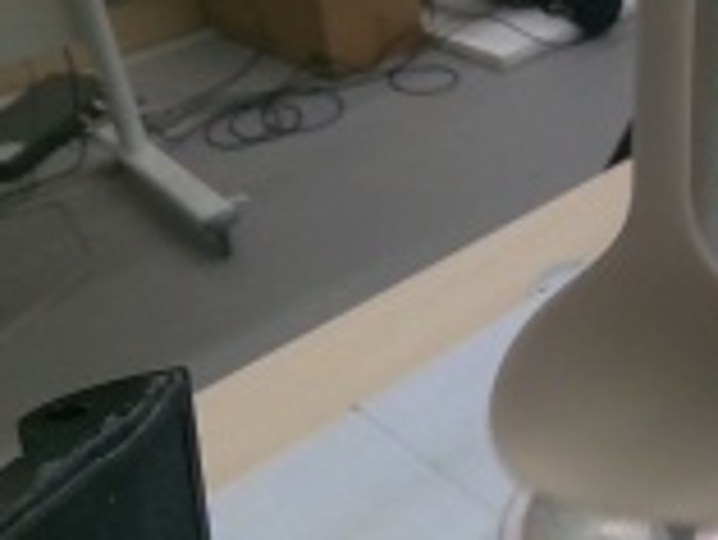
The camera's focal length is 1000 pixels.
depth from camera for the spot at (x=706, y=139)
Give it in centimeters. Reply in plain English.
From the lens, the spot at (x=706, y=139) is about 28 cm away.
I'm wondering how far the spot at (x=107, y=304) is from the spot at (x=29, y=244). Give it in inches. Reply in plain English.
The direct distance between the spot at (x=29, y=244) and the spot at (x=107, y=304) works out to 11 in.
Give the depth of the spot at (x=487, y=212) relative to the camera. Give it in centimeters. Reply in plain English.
The spot at (x=487, y=212) appears at a camera distance of 187 cm.
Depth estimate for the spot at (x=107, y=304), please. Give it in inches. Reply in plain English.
The camera sees the spot at (x=107, y=304) at a depth of 71 in.
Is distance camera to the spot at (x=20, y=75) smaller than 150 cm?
No
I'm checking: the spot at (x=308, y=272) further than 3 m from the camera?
No
